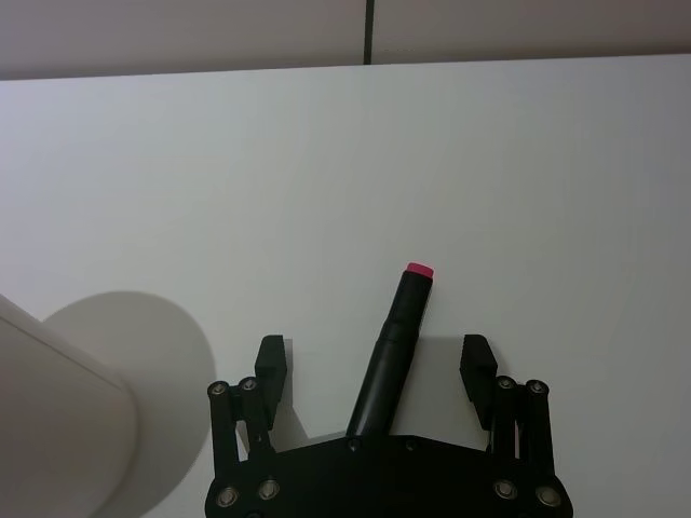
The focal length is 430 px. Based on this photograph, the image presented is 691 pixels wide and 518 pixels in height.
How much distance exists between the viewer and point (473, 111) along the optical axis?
0.232 m

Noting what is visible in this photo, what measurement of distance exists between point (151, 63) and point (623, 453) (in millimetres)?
309

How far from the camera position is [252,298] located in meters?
0.185

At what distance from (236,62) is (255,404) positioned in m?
0.208

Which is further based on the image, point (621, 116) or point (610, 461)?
point (621, 116)

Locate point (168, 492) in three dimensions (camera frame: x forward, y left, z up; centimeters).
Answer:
(15.3, 6.5, -8.5)

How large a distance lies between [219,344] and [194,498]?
0.184ft

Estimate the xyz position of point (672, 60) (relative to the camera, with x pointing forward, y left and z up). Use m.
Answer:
(0.252, -0.194, 0.119)

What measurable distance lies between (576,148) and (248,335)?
0.190 meters

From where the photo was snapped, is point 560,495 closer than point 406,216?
Yes

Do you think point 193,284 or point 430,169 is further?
point 430,169

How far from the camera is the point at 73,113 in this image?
0.231 metres

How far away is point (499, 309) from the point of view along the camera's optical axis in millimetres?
183

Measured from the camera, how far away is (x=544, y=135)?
22.5cm

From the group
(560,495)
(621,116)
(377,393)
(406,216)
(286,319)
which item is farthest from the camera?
(621,116)

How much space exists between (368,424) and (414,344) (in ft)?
0.121

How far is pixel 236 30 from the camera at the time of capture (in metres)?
0.239

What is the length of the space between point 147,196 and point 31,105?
9.9 centimetres

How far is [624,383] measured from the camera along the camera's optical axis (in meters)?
0.170

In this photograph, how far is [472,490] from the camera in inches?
4.00

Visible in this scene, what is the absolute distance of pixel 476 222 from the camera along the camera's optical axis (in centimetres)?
20.1

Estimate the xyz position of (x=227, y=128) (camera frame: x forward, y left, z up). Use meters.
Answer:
(0.227, 0.064, 0.070)

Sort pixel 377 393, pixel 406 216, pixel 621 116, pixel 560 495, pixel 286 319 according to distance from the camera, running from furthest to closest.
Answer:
pixel 621 116, pixel 406 216, pixel 286 319, pixel 377 393, pixel 560 495
